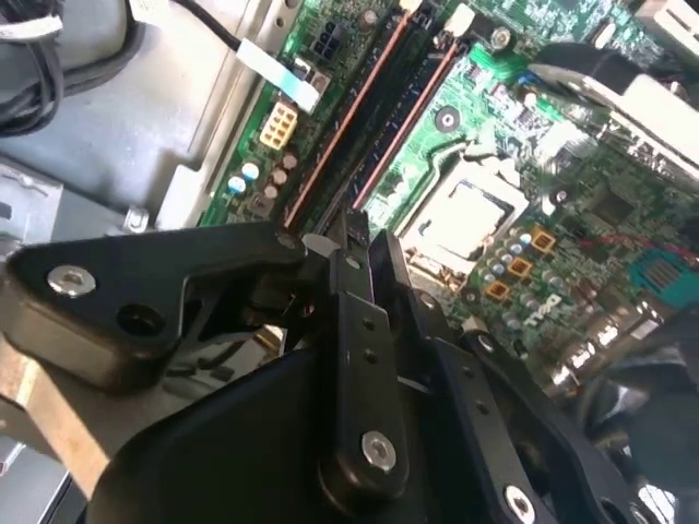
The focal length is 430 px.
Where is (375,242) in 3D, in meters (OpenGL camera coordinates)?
(0.010, 0.006, -0.154)

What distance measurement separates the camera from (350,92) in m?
0.186

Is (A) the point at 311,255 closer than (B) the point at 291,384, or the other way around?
(B) the point at 291,384

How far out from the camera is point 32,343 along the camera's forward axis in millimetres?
64

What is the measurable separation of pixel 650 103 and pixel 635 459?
0.155 m

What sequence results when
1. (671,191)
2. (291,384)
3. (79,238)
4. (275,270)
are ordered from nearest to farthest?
1. (291,384)
2. (275,270)
3. (79,238)
4. (671,191)

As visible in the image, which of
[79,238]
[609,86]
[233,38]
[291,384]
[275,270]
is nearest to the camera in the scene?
[291,384]

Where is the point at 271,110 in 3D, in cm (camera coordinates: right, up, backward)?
(-3.4, 6.6, -19.0)

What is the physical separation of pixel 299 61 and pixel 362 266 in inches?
4.19

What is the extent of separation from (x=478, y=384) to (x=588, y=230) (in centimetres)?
18.5

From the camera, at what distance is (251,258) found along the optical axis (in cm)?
9.6

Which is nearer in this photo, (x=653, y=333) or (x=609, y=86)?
(x=609, y=86)

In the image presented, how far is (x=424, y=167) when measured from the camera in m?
0.214

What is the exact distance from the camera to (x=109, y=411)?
0.206 feet

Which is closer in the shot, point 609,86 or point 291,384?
point 291,384

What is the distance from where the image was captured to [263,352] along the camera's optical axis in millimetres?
286

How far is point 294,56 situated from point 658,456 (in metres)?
0.234

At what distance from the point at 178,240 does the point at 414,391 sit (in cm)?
5.8

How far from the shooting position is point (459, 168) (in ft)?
0.691

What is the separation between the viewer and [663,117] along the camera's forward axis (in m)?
0.135

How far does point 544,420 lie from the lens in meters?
0.092

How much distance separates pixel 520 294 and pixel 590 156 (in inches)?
3.39

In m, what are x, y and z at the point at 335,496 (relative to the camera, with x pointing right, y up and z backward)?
(-0.002, -0.033, -0.060)
